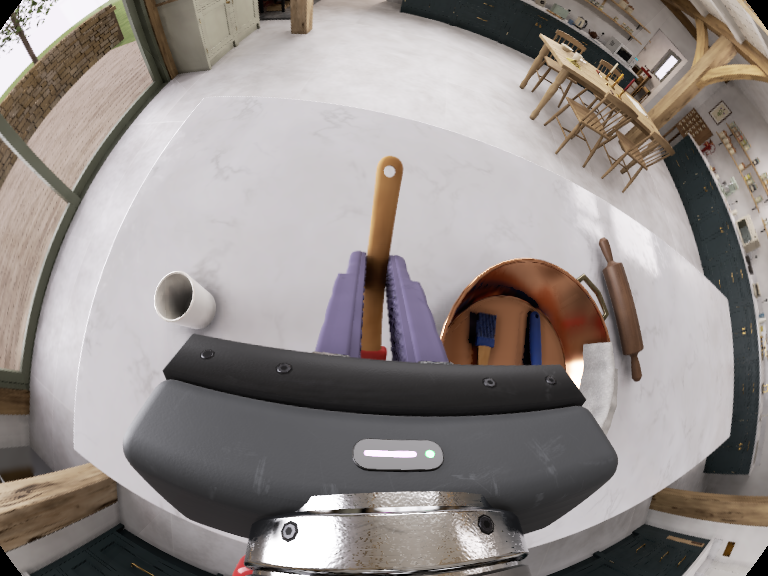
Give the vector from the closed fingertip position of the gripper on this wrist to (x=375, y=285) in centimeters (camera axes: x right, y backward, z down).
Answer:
(0.0, 0.3, 1.3)

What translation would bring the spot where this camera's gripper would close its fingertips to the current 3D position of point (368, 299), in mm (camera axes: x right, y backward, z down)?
(-6, -1, 23)

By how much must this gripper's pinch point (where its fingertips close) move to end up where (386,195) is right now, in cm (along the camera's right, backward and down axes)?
(0.8, 2.8, -4.7)

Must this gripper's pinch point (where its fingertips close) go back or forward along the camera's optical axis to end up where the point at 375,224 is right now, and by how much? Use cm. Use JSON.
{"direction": "back", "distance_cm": 2.0}

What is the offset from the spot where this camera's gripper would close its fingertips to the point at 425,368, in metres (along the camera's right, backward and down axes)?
(0.018, 0.129, 0.038)

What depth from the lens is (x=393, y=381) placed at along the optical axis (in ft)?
0.236

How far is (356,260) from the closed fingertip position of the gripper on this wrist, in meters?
0.029

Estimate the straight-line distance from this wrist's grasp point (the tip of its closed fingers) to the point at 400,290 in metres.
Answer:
0.061

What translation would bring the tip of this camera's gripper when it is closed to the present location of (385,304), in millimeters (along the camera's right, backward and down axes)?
(8, -245, 42)

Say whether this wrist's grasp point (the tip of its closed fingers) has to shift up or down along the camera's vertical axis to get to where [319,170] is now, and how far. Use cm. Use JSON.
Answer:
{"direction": "up", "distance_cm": 21.8}

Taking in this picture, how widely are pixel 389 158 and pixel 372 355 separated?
0.153 m

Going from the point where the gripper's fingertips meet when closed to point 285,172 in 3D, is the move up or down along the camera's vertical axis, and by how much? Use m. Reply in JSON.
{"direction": "up", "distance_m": 0.214}

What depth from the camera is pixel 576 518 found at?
37.4 centimetres

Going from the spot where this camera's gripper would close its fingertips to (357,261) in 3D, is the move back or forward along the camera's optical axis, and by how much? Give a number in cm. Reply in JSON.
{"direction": "back", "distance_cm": 2.7}

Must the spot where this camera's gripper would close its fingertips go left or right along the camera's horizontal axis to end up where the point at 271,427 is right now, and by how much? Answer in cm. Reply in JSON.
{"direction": "left", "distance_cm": 1.8}

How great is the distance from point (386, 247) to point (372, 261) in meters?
0.014

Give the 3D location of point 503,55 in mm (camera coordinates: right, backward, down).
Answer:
(1696, -2722, -3300)

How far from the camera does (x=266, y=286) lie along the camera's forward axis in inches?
16.89

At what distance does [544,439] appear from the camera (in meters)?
0.055
